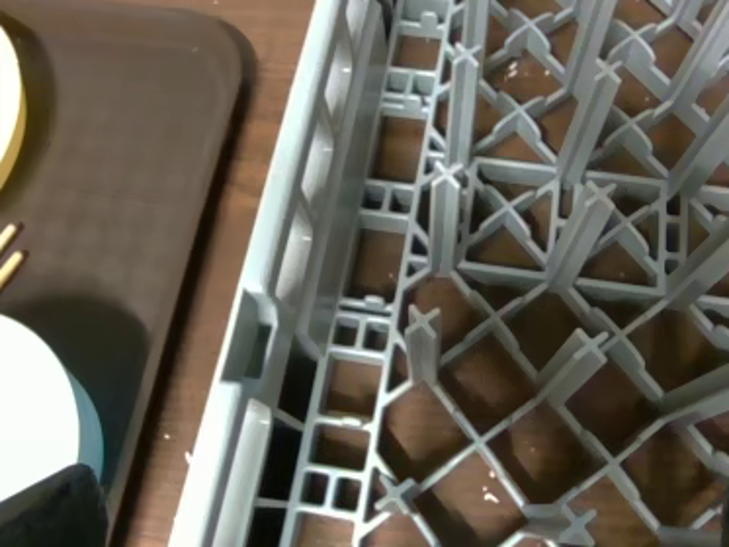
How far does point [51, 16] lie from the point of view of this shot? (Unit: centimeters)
37.3 centimeters

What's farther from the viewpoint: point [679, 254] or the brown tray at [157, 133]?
the brown tray at [157, 133]

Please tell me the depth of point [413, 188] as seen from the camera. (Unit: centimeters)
30.4 centimeters

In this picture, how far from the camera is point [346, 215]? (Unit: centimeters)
28.6 centimeters

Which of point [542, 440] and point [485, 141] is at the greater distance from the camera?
point [485, 141]

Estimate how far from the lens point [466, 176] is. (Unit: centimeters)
30.4 centimeters

